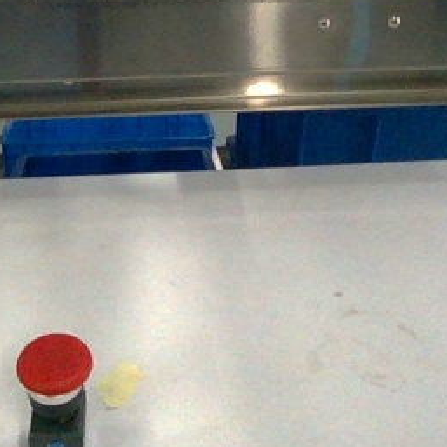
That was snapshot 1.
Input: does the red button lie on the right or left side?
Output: left
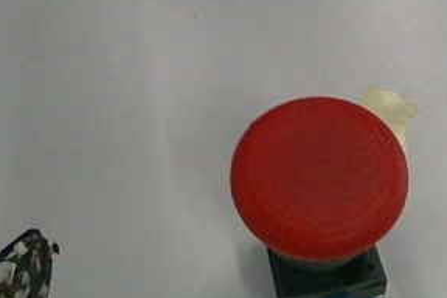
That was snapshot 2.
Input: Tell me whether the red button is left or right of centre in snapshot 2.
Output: right
